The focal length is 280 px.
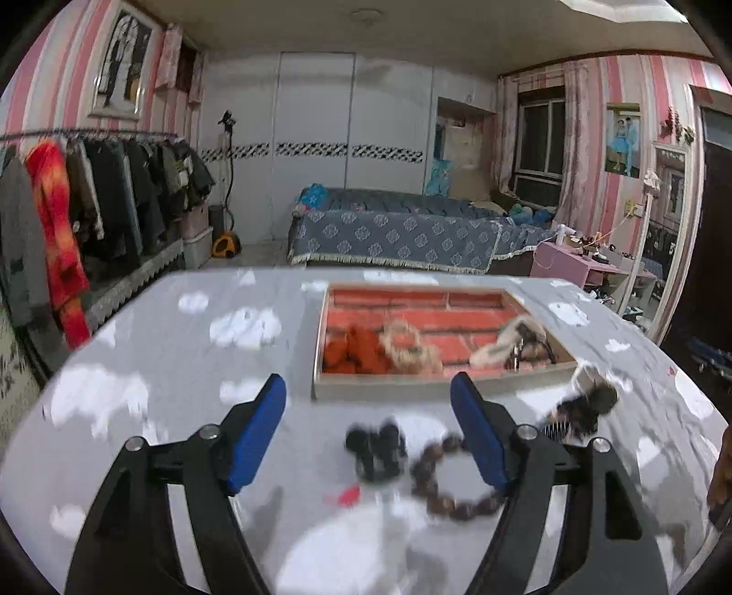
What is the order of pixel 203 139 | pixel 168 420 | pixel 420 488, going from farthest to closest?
pixel 203 139
pixel 168 420
pixel 420 488

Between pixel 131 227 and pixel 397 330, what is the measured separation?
1681mm

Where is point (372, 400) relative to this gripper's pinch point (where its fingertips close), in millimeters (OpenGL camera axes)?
(6, -66, -142)

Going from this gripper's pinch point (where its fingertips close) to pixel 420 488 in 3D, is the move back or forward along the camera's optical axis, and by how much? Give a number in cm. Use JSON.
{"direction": "forward", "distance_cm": 4.9}

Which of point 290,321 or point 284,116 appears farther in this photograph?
point 284,116

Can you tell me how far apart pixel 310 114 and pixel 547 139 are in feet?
9.31

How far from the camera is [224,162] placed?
9.323ft

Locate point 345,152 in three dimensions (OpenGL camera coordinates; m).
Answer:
(-0.260, 1.807, -3.103)

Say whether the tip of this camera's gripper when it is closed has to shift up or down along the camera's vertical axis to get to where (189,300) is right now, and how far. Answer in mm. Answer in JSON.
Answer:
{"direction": "up", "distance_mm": 34}

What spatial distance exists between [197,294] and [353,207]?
2.43m

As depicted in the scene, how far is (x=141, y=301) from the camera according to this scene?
40.2 centimetres

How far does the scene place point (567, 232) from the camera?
1.73m

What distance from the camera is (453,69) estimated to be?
2665 millimetres

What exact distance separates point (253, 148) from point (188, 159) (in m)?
1.26

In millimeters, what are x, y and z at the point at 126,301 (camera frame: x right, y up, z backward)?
(-1498, -7, -1288)

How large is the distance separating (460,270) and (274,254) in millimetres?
2062

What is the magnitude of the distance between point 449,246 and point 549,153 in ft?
7.31

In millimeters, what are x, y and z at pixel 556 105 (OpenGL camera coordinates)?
(2153, 2210, -2061)

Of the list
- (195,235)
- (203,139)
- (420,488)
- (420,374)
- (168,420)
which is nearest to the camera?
(420,488)

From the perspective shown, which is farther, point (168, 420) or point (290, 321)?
point (290, 321)

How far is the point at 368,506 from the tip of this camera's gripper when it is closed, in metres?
0.13

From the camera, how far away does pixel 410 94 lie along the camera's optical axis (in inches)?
111.28

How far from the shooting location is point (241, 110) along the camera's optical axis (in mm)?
2608

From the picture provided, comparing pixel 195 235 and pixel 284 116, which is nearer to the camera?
pixel 195 235

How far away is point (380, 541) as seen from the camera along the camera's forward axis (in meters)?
0.14

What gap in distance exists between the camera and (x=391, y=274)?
597 mm

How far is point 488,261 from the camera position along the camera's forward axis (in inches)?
69.10
